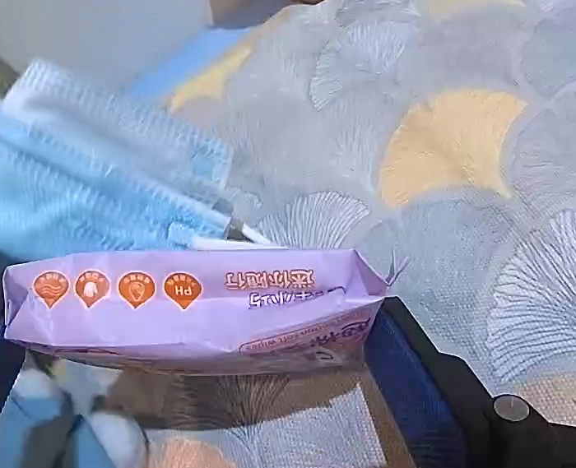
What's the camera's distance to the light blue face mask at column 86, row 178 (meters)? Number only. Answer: 0.124
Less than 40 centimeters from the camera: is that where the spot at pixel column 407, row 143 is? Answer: yes
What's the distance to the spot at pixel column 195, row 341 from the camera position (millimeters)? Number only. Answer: 95
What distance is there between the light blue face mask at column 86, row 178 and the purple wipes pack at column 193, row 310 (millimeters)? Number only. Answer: 53
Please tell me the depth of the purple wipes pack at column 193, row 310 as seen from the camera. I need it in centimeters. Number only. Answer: 9.7
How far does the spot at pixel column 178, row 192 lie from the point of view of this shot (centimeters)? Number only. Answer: 13.8
